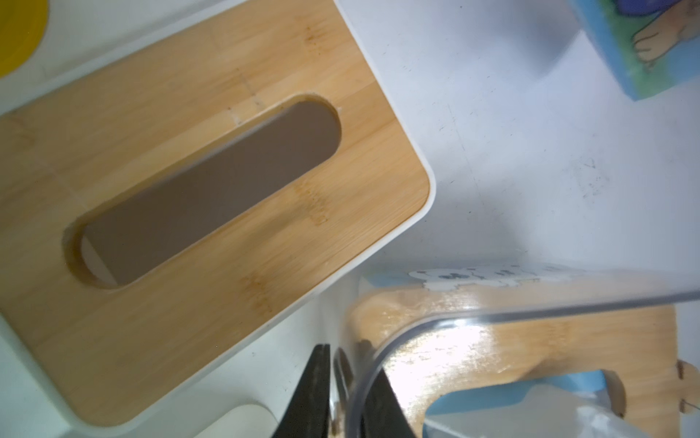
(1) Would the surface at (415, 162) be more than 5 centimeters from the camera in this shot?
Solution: Yep.
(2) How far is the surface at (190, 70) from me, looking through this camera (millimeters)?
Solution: I'd estimate 100 millimeters.
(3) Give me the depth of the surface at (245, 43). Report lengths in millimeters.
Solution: 105 millimeters.
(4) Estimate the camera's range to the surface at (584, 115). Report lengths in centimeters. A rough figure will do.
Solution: The depth is 21 centimeters.
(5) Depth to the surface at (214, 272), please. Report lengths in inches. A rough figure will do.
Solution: The depth is 4 inches.
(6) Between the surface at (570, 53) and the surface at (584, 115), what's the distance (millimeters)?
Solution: My estimate is 51 millimeters.
